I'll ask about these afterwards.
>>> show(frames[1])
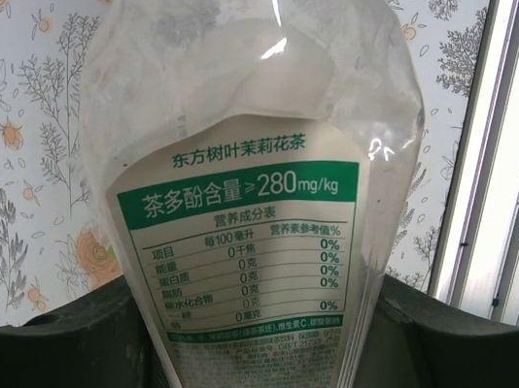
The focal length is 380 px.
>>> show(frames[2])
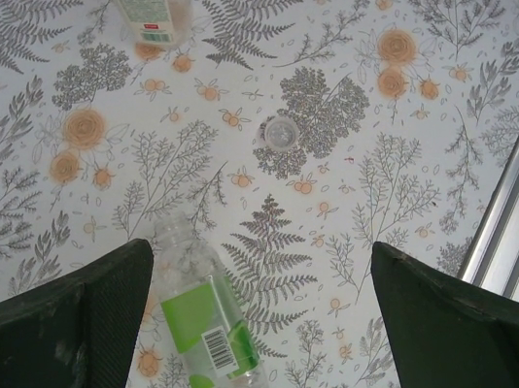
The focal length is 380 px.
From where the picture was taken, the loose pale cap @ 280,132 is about 37.4 cm away.
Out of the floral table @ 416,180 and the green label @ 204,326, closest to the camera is the green label.
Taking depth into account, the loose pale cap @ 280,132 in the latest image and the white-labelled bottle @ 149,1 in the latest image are 16.1 cm apart.
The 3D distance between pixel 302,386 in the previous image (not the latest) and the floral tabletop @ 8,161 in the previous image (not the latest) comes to 31.2 cm.
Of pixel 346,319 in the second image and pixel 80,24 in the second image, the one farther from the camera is pixel 80,24 in the second image.
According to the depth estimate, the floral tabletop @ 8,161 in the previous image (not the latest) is 30.8 cm from the camera.
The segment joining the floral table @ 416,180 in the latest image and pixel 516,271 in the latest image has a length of 12.4 cm.
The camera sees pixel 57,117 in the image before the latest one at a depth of 29.5 cm.
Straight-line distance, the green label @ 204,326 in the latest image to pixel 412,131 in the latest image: 26.9 cm.
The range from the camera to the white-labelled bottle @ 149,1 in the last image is 31.9 cm.
